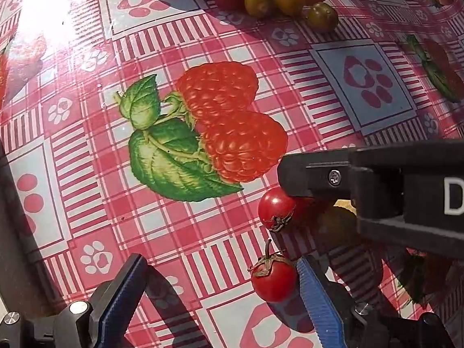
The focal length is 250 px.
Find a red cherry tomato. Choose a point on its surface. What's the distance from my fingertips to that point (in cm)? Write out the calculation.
Where the fingertips would meet: pixel (220, 257), depth ~ 13.1 cm
Red cherry tomato: pixel (273, 276), depth ~ 10.5 cm
Ahead = object depth - fingertip depth = 10.5 - 13.1 = -2.6 cm
Right of the fingertips ~ 2.4 cm
Down from the fingertips ~ 0.3 cm
Total distance = sqrt(ahead**2 + right**2 + down**2) = sqrt((-2.6)**2 + 2.4**2 + 0.3**2) = 3.6 cm
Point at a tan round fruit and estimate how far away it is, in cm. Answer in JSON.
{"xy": [259, 1], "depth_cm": 12.7}
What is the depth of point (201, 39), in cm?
13.7
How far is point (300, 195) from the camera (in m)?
0.101
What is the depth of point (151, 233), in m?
0.120
